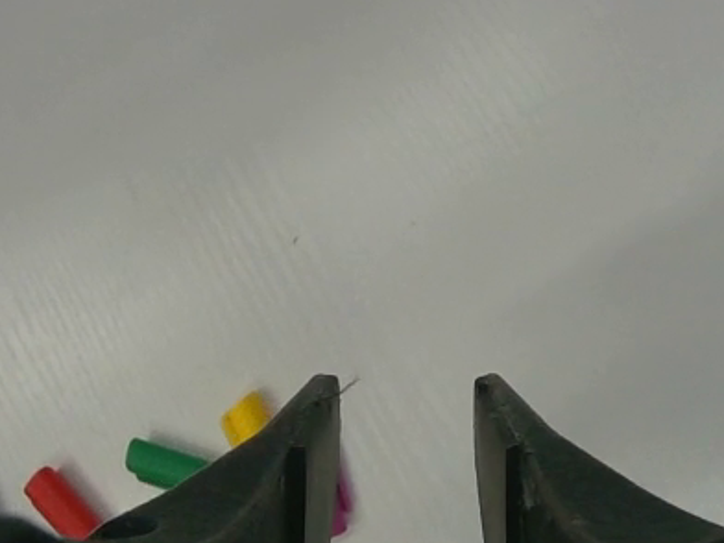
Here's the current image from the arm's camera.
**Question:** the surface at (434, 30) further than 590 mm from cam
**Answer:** No

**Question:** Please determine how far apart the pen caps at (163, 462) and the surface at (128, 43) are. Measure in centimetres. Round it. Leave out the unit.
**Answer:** 15

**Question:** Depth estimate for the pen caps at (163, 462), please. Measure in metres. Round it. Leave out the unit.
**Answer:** 0.24

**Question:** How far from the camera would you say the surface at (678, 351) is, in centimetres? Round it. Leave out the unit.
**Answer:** 23

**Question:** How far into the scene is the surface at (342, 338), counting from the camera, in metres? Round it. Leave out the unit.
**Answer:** 0.25

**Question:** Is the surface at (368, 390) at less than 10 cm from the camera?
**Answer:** No

